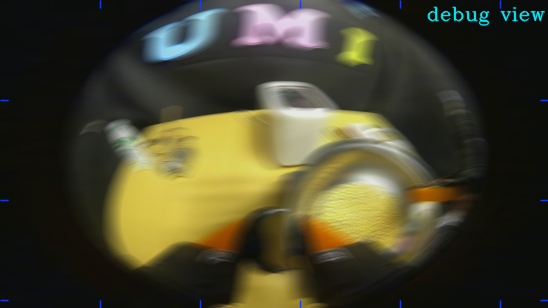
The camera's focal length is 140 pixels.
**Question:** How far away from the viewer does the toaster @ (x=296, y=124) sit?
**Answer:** 23.5 cm

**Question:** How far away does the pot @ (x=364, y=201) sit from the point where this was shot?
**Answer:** 18.4 cm

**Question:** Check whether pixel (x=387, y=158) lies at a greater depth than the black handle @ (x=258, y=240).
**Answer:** Yes

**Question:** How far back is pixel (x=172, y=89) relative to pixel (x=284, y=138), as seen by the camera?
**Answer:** 16.6 cm

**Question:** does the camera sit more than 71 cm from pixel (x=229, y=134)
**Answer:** No

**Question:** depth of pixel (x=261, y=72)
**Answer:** 51.2 cm

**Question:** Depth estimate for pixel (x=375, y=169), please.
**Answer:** 20.5 cm

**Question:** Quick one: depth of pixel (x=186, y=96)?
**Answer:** 49.4 cm

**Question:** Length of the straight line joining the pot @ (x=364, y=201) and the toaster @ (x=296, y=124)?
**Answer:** 19.0 cm

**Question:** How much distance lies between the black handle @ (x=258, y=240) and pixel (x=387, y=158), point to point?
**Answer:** 24.2 cm

